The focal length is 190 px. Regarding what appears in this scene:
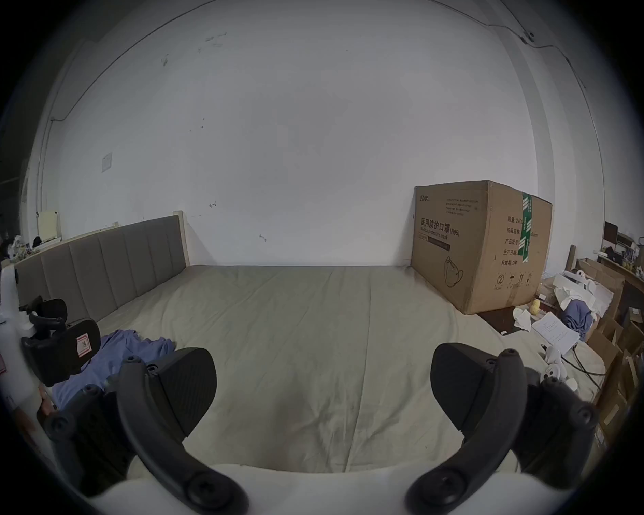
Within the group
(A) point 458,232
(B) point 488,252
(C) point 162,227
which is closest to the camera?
(B) point 488,252

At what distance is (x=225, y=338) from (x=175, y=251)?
88.3 cm

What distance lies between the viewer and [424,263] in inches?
38.44

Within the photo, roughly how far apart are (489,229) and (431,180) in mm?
662

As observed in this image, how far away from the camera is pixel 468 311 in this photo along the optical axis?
1.927 ft

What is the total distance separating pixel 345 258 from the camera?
46.34 inches

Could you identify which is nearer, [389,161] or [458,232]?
[458,232]

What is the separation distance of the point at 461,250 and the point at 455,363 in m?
0.763

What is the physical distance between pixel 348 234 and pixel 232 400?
1.002 meters

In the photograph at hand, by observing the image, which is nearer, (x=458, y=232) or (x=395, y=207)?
(x=458, y=232)

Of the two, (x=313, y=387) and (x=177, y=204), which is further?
(x=177, y=204)

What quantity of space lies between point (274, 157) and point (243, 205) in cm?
34.2

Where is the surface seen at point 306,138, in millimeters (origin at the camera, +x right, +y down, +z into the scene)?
(-89, -684, 977)

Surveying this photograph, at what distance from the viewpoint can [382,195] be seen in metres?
1.070

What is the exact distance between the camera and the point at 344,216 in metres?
1.110

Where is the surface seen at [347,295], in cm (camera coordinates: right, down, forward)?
(10.5, 15.7, 78.2)

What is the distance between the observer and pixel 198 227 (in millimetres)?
1120

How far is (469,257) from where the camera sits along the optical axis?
1.941ft

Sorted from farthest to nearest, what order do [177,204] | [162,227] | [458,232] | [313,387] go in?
1. [177,204]
2. [162,227]
3. [458,232]
4. [313,387]

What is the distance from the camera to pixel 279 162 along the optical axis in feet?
3.348

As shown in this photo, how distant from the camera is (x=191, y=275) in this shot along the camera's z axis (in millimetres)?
965

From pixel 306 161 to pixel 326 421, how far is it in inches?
44.71

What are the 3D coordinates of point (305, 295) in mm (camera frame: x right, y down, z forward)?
(-69, 155, 788)
